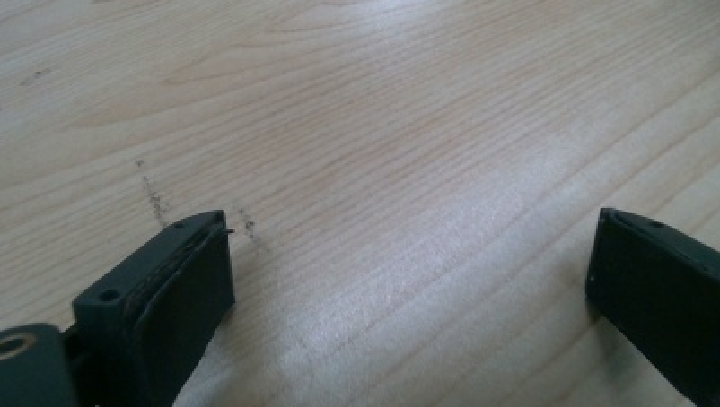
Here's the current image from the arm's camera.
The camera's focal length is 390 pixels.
Input: Does point (187, 95) or point (553, 391) sit farther from the camera?
Output: Point (187, 95).
Input: What's the as-the-crow-flies distance from point (543, 312) to point (363, 164)? Roughly is fine.
Output: 61 millimeters.
Input: Say the depth of point (559, 25). Roughly is fine.
Output: 133 millimeters.
Input: Depth to point (543, 312), please. Roughly is fine.
Output: 94 millimeters.
Input: Depth reading at point (212, 70)? Roughly is fine.
Output: 131 millimeters.
Input: I'd like the distance from the camera to point (349, 138). Roughly is fine.
Output: 117 millimeters.
Input: Length of the straight line joining point (553, 391) and point (187, 95)? Roughly is fine.
Output: 133 millimeters.
Input: how far is point (212, 70) from point (349, 138) in real life
Roughly is fine.
Output: 55 millimeters.
